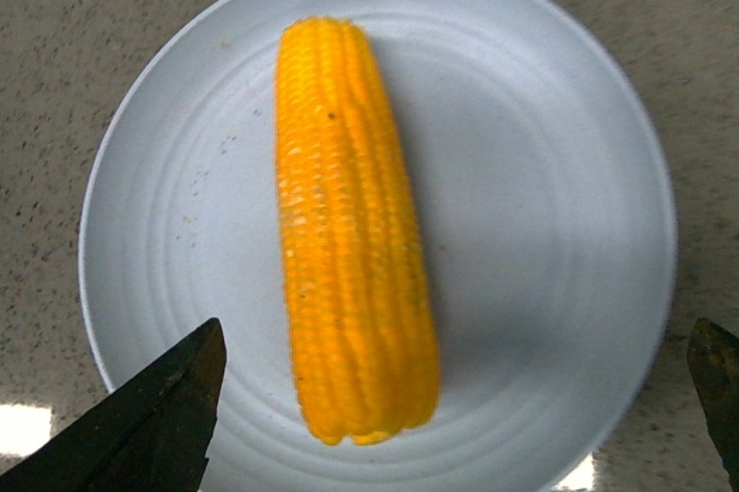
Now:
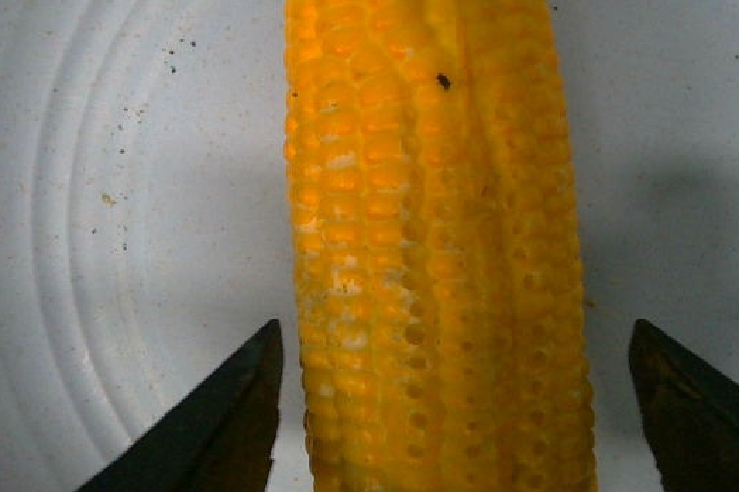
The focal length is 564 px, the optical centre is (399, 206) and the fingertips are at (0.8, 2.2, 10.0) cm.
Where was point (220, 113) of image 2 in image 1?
[246, 170]
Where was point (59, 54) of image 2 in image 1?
[169, 146]
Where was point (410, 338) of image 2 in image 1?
[320, 213]
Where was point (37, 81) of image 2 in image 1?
[157, 159]
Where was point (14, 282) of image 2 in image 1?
[136, 263]
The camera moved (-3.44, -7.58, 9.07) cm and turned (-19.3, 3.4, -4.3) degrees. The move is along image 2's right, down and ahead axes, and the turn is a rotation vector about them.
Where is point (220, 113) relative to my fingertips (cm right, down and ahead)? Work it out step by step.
Match in image 1: (246, 170)
Lens distortion: small
Corrected for the turn = (246, 170) rotated by (19.3, -3.4, 4.3) degrees = (205, -50)
Shift in y = -50 - 113 = -163 px
Pixels from centre = -50 - 206 = -256 px
Depth = (focal length × move down - pixels from centre × move ahead) / shift = (564 × (-7.58) - (-256) × 9.07) / (-163) = (-4275.12 - (-2321.92)) / (-163) = -1953.2 / (-163) = 12.0 cm
Right of the camera = (x - centre x) × depth / focal length = (220 - 399) × 12.0 / 564 = -3.8 cm
Down from the camera = (y - centre y) × depth / focal length = (113 - 206) × 12.0 / 564 = -2.0 cm
From the fingertips = (right, down, depth) - fingertips = (-3.8, -2.0, 12.0) - (0.8, 2.2, 10.0) = (-4.6, -4.2, 2.0) cm
If I closed now, would that point be between the fingertips? no
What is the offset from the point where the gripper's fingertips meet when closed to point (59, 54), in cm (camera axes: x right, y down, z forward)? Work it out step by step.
Match in image 1: (169, 146)
Lens distortion: small
Corrected for the turn = (169, 146) rotated by (19.3, -3.4, 4.3) degrees = (115, -88)
Shift in y = -88 - 54 = -142 px
Pixels from centre = -88 - 206 = -294 px
Depth = (focal length × move down - pixels from centre × move ahead) / shift = (564 × (-7.58) - (-294) × 9.07) / (-142) = (-4275.12 - (-2666.58)) / (-142) = -1608.54 / (-142) = 11.3 cm
Right of the camera = (x - centre x) × depth / focal length = (59 - 399) × 11.3 / 564 = -6.8 cm
Down from the camera = (y - centre y) × depth / focal length = (54 - 206) × 11.3 / 564 = -3.0 cm
From the fingertips = (right, down, depth) - fingertips = (-6.8, -3.0, 11.3) - (0.8, 2.2, 10.0) = (-7.6, -5.2, 1.3) cm
If I closed now, would that point be between the fingertips? no
